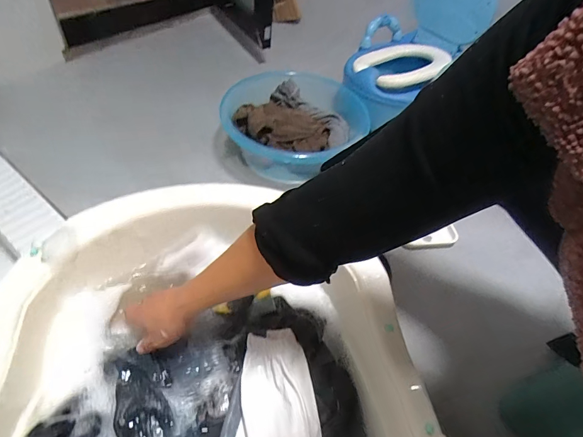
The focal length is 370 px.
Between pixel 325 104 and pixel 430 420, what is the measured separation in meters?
0.837

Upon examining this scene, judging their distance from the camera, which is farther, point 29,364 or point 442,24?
point 442,24

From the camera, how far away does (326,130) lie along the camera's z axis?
1.000 meters

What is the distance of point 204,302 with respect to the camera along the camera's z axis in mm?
433

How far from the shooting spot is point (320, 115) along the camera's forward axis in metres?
1.028

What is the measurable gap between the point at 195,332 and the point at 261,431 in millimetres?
168

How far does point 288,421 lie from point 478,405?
15.10 inches

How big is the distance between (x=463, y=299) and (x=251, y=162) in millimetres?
591

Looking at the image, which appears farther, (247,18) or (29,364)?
(247,18)

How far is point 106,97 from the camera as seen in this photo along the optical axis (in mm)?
1360

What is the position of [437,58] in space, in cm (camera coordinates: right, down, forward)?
(40.4, -44.1, 101.4)

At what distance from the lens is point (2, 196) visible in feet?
2.745

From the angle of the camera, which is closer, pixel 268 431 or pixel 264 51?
pixel 268 431

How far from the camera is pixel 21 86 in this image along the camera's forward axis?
44.87 inches

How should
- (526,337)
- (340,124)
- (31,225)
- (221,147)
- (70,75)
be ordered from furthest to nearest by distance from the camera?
(70,75) → (221,147) → (340,124) → (31,225) → (526,337)

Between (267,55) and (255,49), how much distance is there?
0.083 metres

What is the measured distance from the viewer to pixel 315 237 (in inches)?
13.52

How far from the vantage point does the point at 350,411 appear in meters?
0.499

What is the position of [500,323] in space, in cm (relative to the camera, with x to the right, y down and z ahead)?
(41.6, 21.0, 73.2)

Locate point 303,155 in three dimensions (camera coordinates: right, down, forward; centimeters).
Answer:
(2.7, -13.9, 80.8)

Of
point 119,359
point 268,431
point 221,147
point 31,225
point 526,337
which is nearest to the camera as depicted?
point 268,431

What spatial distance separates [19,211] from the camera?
807 millimetres

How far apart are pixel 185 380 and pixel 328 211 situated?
0.334 m
